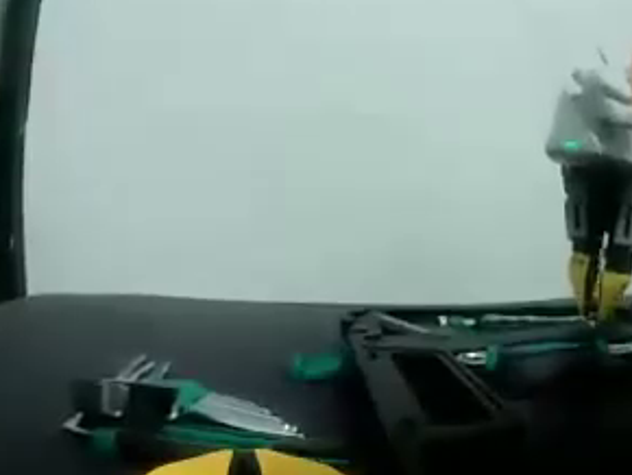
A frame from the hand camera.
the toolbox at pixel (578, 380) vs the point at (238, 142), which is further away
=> The point at (238, 142).
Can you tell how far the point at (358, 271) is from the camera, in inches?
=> About 25.2 in.
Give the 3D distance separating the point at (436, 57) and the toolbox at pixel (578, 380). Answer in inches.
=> About 21.4 in.
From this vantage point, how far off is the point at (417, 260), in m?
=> About 0.640 m.
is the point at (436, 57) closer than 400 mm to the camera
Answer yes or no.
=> No.
